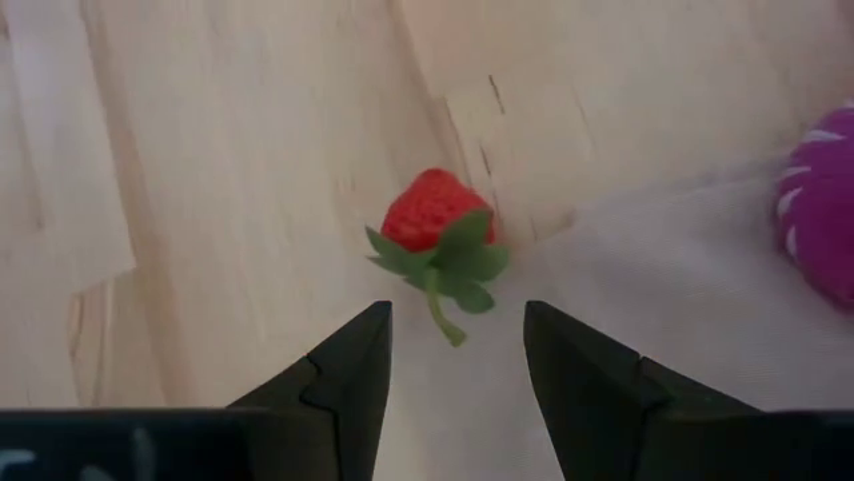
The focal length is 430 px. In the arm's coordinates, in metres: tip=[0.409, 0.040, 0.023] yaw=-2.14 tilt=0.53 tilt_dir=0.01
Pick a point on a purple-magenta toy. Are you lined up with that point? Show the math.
Purple-magenta toy: at (821, 201)
Going straight down, the gripper lands at: (483, 311)
Offset right in the image ≈ 0.077 m
Offset up in the image ≈ 0.027 m
Image right, in the arm's axes = (cos(yaw), sin(yaw)) = (cos(-2.14), sin(-2.14)) = (-0.539, -0.842)
Image up, in the arm's axes = (-sin(yaw), cos(yaw)) = (0.842, -0.539)
Move = offset right · image right + offset up · image up = 0.077 · (-0.539, -0.842) + 0.027 · (0.842, -0.539) = (-0.019, -0.079) m
New position = tip + move = (0.409, 0.040) + (-0.019, -0.079) = (0.390, -0.039) m
Length of the move = √((-0.019)² + (-0.079)²) = 0.081 m
Lined up (within 0.02 m)? 0.081 ≥ 0.02, so no
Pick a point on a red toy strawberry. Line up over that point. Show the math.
Red toy strawberry: at (430, 214)
Going straight down, the gripper lands at: (483, 311)
Offset right in the image ≈ -0.010 m
Offset up in the image ≈ 0.027 m
Image right, in the arm's axes = (cos(yaw), sin(yaw)) = (cos(-2.14), sin(-2.14)) = (-0.539, -0.842)
Image up, in the arm's axes = (-sin(yaw), cos(yaw)) = (0.842, -0.539)
Move = offset right · image right + offset up · image up = -0.010 · (-0.539, -0.842) + 0.027 · (0.842, -0.539) = (0.028, -0.006) m
New position = tip + move = (0.409, 0.040) + (0.028, -0.006) = (0.437, 0.034) m
Length of the move = √(0.028² + (-0.006)²) = 0.029 m
Lined up to begin with (within 0.02 m)? 0.029 ≥ 0.02, so no
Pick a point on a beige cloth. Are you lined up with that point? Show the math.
Beige cloth: at (694, 307)
Going straight down, the gripper lands at: (483, 311)
Offset right in the image ≈ 0.057 m
Offset up in the image ≈ 0.002 m
Image right, in the arm's axes = (cos(yaw), sin(yaw)) = (cos(-2.14), sin(-2.14)) = (-0.539, -0.842)
Image up, in the arm's axes = (-sin(yaw), cos(yaw)) = (0.842, -0.539)
Move = offset right · image right + offset up · image up = 0.057 · (-0.539, -0.842) + 0.002 · (0.842, -0.539) = (-0.029, -0.049) m
New position = tip + move = (0.409, 0.040) + (-0.029, -0.049) = (0.380, -0.009) m
Length of the move = √((-0.029)² + (-0.049)²) = 0.057 m
Lined up (within 0.02 m)? 0.057 ≥ 0.02, so no
